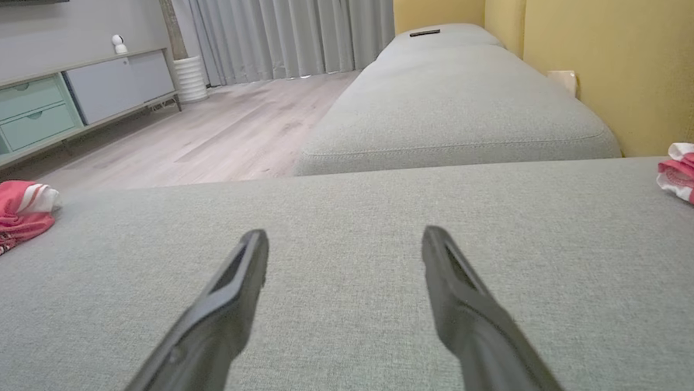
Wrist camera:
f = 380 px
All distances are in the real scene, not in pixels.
Between the spot at 151,59 and the spot at 225,340, the distance is 128.8 inches.
The spot at 225,340 lies at roughly 3.0 inches from the camera.
The direct distance between the spot at 384,120 and the spot at 225,1 works out to 147.1 inches.
Comparing how far the spot at 151,59 and the spot at 220,215 are from the camera, the farther is the spot at 151,59.
The distance from the spot at 394,188 to the spot at 370,343 is 8.3 inches.
The spot at 370,343 is at a depth of 8.8 inches.
The camera sees the spot at 394,188 at a depth of 16.0 inches.
